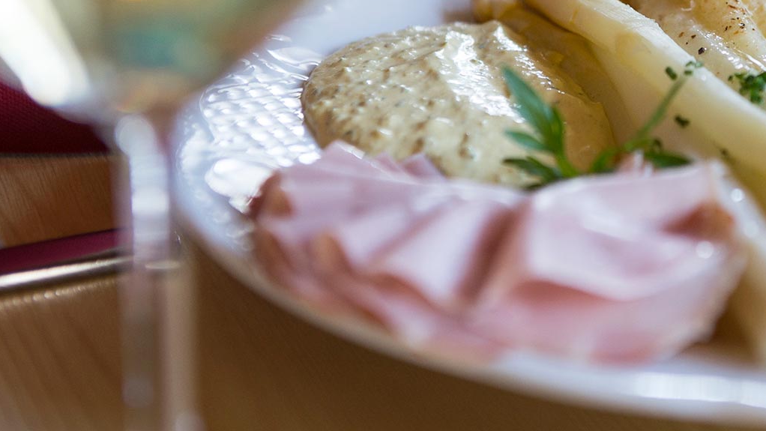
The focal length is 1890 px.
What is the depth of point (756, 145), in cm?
42.5
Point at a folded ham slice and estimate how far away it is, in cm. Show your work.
Pixel: (505, 256)
Opposite edges: (255, 235), (738, 273)
Apparent span = √((738 − 255)² + (273 − 235)²) = 484 px
Actual span ≈ 9.4 cm
Depth = focal length × actual span / apparent span = 1890 × 9.4 / 484 = 36.7 cm
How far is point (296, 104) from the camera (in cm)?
46.7
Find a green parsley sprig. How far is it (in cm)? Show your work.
Pixel: (555, 134)
Opposite edges: (505, 136), (686, 124)
Apparent span = √((686 − 505)² + (136 − 124)²) = 181 px
Actual span ≈ 4.0 cm
Depth = focal length × actual span / apparent span = 1890 × 4.0 / 181 = 41.8 cm
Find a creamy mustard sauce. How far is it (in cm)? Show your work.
Pixel: (445, 100)
Opposite edges: (306, 85), (603, 114)
Apparent span = √((603 − 306)² + (114 − 85)²) = 298 px
Actual span ≈ 7.4 cm
Depth = focal length × actual span / apparent span = 1890 × 7.4 / 298 = 46.9 cm
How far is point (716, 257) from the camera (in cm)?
37.4
